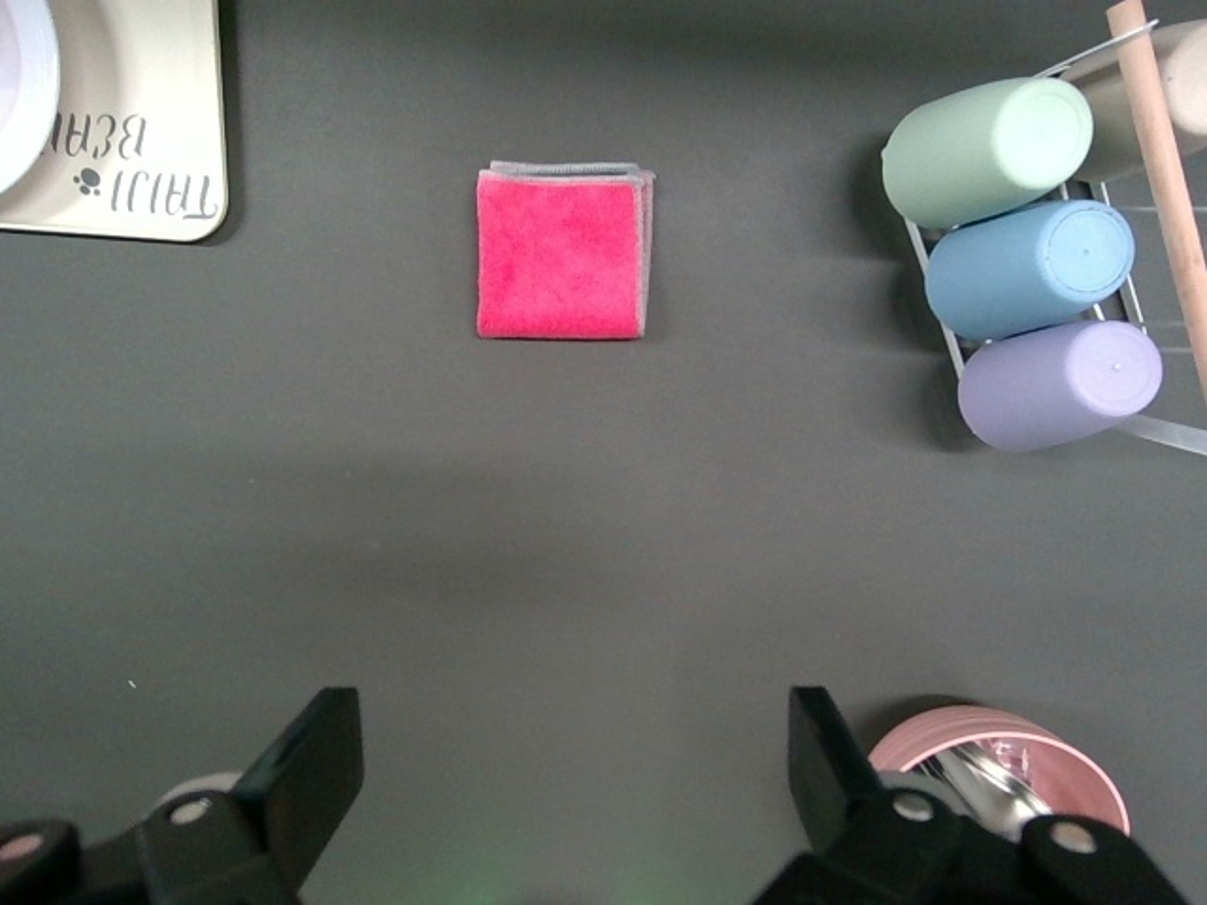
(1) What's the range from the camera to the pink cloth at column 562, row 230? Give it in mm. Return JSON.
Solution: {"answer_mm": 512}
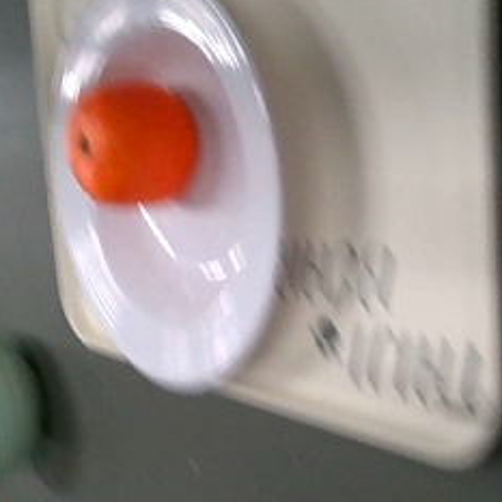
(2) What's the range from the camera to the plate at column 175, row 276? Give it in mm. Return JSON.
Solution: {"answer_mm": 479}
